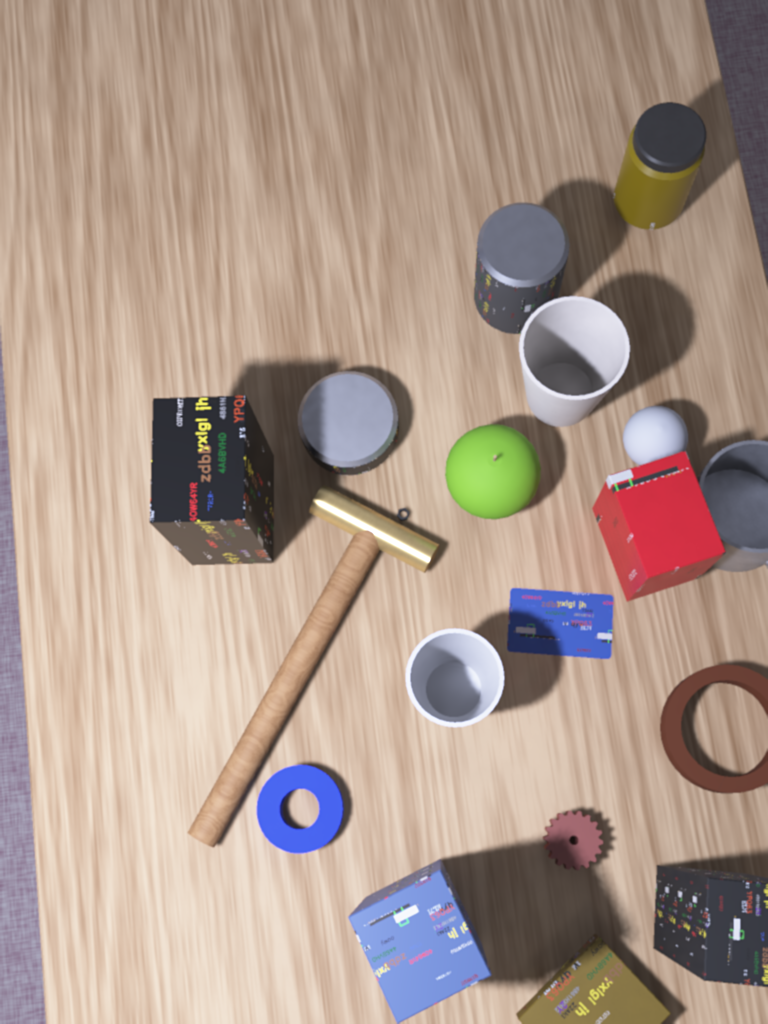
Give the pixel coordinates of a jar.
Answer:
(659, 165)

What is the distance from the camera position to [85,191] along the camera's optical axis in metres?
1.161

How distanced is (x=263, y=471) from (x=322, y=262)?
0.741 feet

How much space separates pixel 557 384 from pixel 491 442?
115 millimetres

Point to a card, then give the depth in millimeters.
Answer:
(560, 623), 1049 millimeters

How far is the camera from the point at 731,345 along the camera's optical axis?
1.099 metres

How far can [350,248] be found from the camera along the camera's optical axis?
1.136m

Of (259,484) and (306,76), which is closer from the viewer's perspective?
(259,484)

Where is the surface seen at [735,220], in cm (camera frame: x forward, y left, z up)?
(112.6, -31.4, 26.0)

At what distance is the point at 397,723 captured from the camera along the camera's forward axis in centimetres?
103.7

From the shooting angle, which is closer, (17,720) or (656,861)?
(656,861)

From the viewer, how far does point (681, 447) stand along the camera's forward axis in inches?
40.87

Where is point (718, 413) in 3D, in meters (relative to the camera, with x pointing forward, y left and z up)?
(1.086, -0.288, 0.085)

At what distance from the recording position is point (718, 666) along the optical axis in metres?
1.012

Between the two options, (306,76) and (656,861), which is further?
(306,76)

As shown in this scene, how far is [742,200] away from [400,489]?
0.405 metres

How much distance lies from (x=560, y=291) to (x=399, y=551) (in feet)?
0.915

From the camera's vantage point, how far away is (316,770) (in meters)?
1.012

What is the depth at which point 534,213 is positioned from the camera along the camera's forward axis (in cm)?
101.7
